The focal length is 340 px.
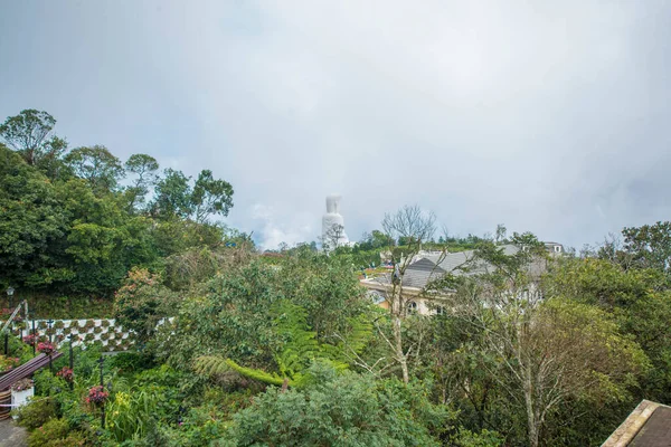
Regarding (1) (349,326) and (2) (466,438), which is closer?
(2) (466,438)

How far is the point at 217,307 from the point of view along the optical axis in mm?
6020

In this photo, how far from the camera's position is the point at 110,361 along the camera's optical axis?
8344 mm

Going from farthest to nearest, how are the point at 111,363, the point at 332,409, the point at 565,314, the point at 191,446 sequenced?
the point at 111,363, the point at 565,314, the point at 191,446, the point at 332,409

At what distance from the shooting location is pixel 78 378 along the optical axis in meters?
6.00

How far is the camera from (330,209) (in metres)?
36.4

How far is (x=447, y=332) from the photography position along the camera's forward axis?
6.47 metres

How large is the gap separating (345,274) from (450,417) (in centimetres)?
322

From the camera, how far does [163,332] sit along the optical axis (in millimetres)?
8219

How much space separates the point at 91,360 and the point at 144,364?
1.76 metres

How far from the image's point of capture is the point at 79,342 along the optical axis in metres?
10.2

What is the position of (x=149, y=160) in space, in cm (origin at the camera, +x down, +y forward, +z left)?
(-419, 2256, 1236)

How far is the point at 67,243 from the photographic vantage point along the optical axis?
13148 mm

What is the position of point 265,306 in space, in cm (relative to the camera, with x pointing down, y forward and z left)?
(146, 598, 123)

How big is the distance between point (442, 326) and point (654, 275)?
15.0 feet

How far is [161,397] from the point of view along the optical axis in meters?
5.42

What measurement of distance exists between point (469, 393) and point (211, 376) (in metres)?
4.57

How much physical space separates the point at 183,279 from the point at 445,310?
9.76 metres

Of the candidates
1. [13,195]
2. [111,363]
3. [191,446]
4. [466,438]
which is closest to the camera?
[191,446]

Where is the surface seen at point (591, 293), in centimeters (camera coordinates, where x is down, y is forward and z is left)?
(140, 681, -512)

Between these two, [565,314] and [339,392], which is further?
[565,314]

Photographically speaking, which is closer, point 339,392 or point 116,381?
point 339,392

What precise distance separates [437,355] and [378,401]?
3.07 metres
